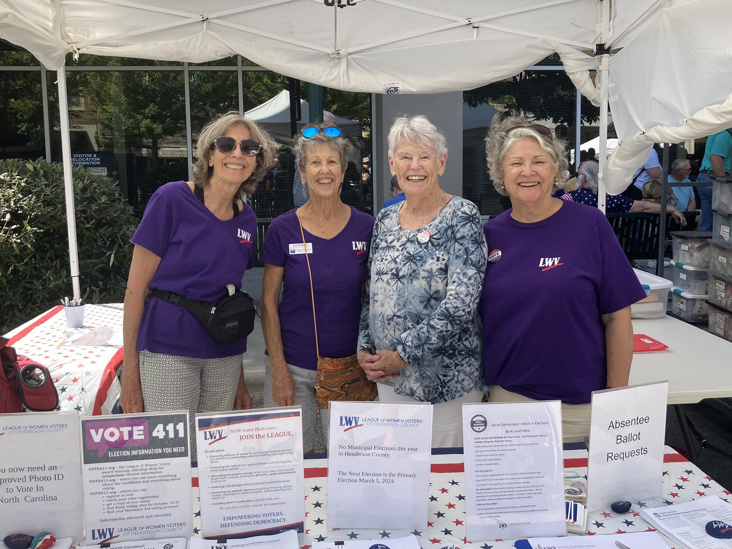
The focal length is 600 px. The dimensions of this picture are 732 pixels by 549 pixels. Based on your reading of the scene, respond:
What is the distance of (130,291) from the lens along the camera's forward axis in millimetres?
2104

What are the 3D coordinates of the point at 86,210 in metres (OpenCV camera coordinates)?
(-2.36, -0.54, 5.07)

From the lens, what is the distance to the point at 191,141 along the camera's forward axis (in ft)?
26.8

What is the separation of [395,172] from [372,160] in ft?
20.8

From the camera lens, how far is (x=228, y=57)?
25.5 feet

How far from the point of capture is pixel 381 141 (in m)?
8.06

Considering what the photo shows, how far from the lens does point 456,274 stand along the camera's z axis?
1.94 meters

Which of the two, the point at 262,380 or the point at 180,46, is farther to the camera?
the point at 262,380

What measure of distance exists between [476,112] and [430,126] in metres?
6.53

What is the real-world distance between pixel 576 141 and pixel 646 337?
6101 mm

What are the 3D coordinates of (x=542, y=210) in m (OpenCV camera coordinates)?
(0.59, -0.21, 2.00)

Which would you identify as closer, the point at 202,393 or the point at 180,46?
the point at 202,393

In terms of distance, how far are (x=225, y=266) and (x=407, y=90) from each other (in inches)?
103

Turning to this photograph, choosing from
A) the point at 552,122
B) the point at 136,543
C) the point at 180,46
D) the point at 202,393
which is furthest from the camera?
the point at 552,122

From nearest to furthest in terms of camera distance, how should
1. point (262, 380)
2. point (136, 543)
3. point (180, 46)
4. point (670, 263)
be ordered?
point (136, 543)
point (180, 46)
point (262, 380)
point (670, 263)

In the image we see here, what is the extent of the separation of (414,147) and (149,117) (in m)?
6.94

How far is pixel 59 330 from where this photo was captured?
339 cm

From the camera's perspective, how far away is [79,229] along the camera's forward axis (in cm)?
500

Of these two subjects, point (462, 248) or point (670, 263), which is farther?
point (670, 263)

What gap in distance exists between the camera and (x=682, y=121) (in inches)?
123

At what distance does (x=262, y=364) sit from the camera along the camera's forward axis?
509cm

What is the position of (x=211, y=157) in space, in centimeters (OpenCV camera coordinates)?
(-57, -43, 220)

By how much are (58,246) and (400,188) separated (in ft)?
12.8
